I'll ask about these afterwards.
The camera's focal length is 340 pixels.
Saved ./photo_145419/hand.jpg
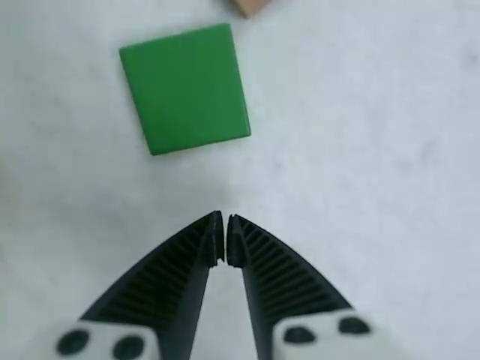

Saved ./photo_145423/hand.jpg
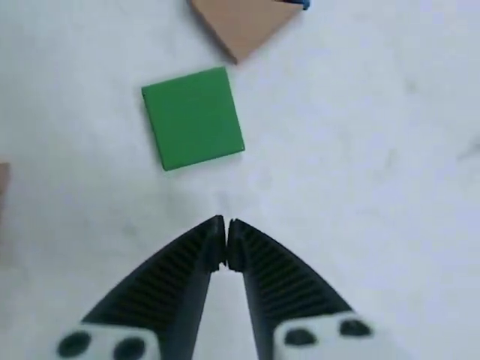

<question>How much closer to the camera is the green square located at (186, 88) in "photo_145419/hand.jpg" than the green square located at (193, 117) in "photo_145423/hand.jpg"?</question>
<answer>3 centimetres.</answer>
